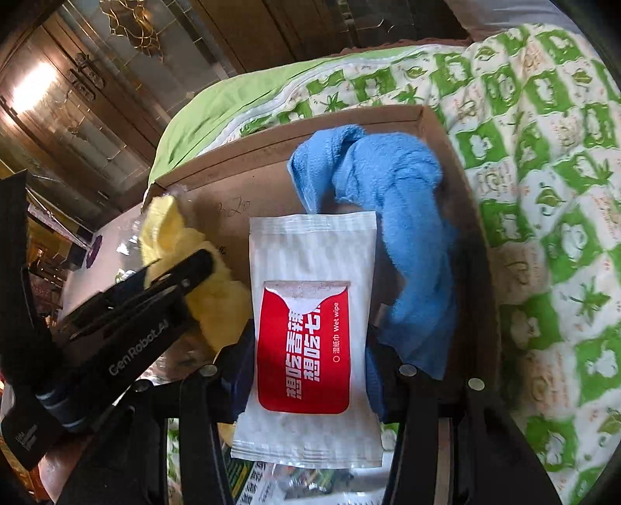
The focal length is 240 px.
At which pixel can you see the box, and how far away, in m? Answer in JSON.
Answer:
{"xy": [240, 183], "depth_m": 0.218}

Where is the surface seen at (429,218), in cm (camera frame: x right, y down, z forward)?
(6.3, -2.3, 11.1)

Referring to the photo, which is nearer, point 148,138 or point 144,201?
point 144,201

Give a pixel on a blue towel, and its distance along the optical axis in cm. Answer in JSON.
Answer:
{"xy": [403, 218], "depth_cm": 11.4}

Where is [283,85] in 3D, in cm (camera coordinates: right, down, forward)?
(-2.8, -20.2, 21.8)

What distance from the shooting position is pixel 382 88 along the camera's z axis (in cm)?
18.3

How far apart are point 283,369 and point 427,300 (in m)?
0.08

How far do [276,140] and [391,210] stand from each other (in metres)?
0.13

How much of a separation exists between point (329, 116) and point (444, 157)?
0.10 meters

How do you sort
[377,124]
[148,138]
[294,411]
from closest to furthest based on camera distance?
[294,411] → [377,124] → [148,138]

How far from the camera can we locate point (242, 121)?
23.6 cm

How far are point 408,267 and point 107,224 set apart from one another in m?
2.33

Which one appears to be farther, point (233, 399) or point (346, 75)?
point (346, 75)

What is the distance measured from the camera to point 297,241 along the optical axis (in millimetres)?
118

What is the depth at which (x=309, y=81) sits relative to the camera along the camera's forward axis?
197mm

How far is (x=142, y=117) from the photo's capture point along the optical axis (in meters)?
0.79

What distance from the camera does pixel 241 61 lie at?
63.4 centimetres

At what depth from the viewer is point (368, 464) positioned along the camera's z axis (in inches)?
2.89

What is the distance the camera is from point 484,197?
0.448 feet
